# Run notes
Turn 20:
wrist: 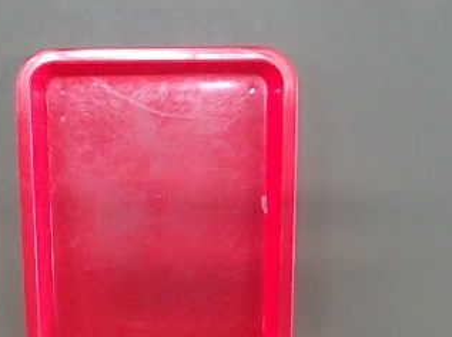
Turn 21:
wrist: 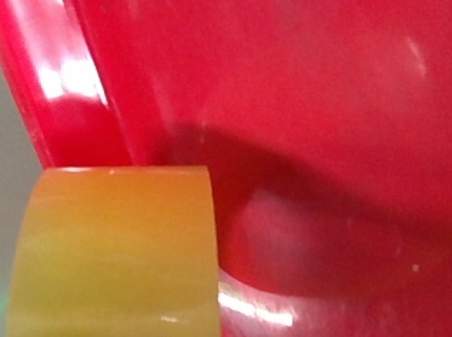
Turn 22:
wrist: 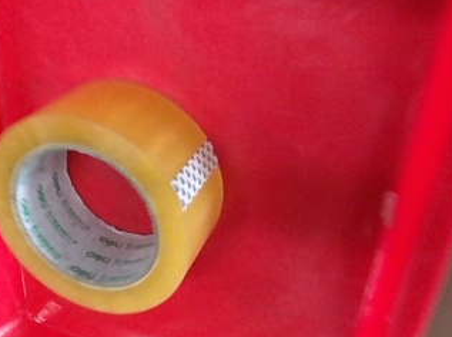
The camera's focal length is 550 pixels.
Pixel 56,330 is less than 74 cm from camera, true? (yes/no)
Yes.
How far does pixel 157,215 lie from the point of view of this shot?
25 cm.
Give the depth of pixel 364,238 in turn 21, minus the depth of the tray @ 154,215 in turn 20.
-39 cm.
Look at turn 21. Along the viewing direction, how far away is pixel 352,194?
16 cm.
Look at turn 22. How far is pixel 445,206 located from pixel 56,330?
27 cm.
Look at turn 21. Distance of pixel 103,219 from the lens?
14 cm.
